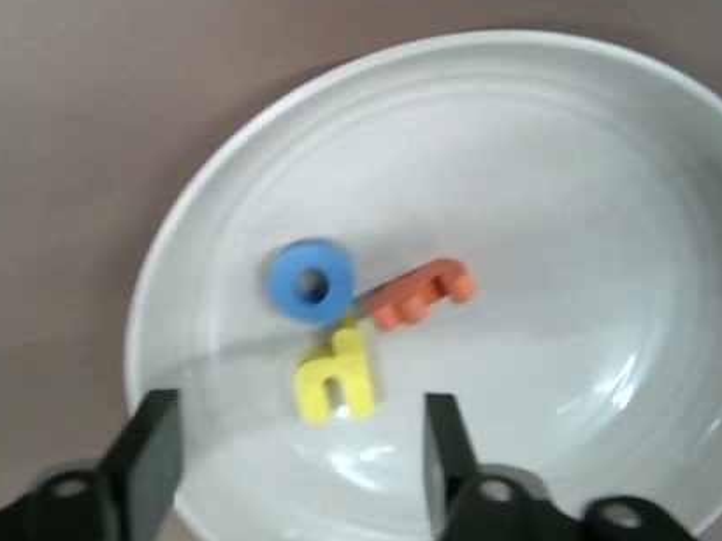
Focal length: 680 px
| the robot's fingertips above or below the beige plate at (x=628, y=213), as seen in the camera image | below |
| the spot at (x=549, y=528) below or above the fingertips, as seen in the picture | below |
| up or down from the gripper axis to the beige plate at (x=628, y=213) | up |
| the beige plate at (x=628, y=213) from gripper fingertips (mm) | 112 |
